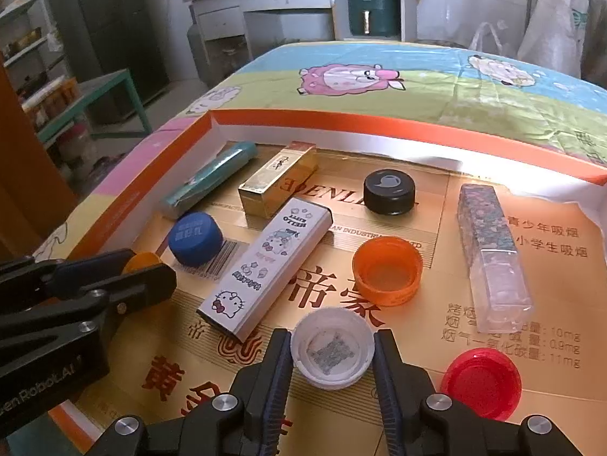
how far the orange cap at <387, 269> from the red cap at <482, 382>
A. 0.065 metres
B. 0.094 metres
A
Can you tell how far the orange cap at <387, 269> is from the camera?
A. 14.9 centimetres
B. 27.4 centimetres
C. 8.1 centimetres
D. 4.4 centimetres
A
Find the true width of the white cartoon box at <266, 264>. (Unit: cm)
2.6 centimetres
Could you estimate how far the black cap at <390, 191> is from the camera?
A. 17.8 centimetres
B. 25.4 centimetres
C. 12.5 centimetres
A
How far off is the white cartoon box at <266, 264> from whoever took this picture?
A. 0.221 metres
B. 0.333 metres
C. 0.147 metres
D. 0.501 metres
C
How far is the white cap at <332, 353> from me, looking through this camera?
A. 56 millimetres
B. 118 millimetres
B
